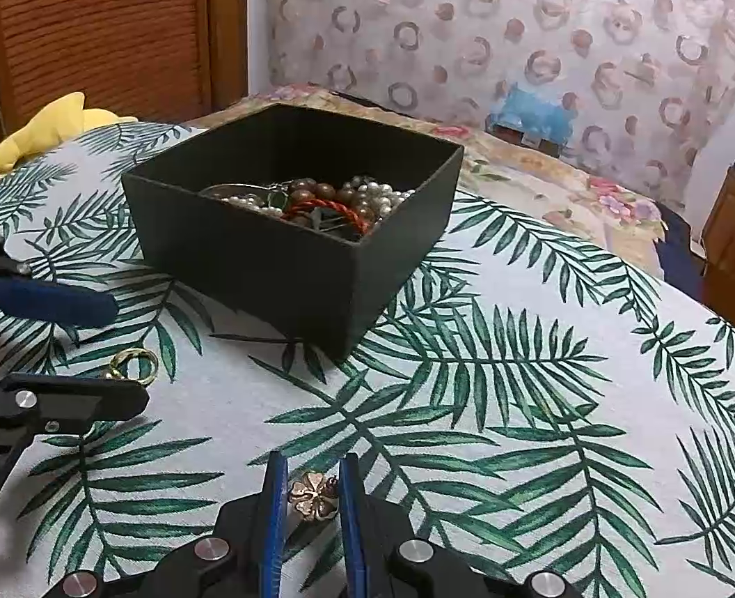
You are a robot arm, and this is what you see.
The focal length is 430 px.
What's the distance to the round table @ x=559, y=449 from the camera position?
15.3 centimetres.
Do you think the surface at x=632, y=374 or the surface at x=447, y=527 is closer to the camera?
The surface at x=447, y=527.
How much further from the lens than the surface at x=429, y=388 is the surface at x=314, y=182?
6.2 centimetres.
